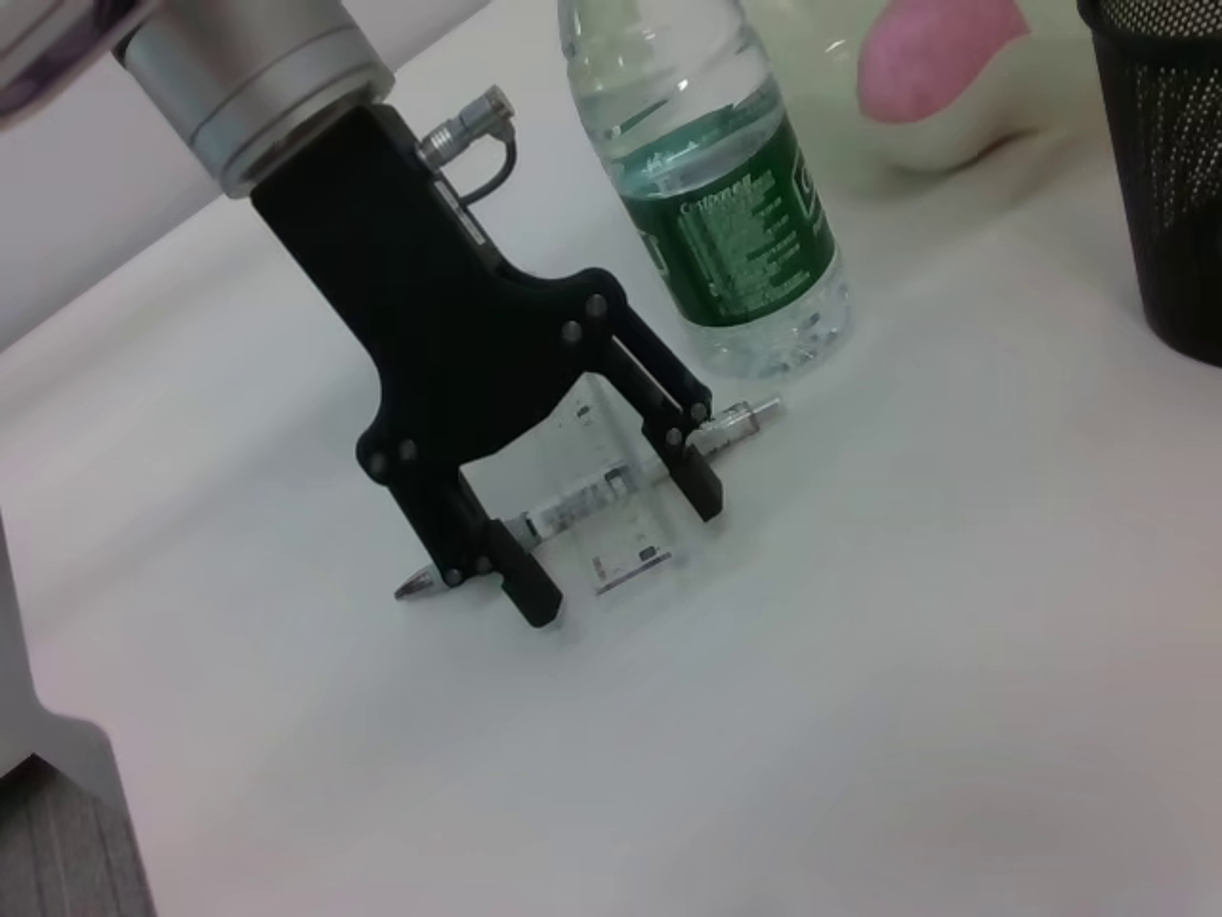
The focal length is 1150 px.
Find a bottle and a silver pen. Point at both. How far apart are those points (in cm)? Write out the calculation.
Bottle: at (676, 94), depth ≈ 33.6 cm
Silver pen: at (745, 421), depth ≈ 38.5 cm
Gap across the image ≈ 9.6 cm
Depth gap = 38.5 - 33.6 = 4.9 cm
Distance = √(gap across the image² + depth gap²) = √(9.6² + 4.9²) = 10.8 cm
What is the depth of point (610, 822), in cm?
30.6
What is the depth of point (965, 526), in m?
0.324
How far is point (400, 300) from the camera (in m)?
0.304
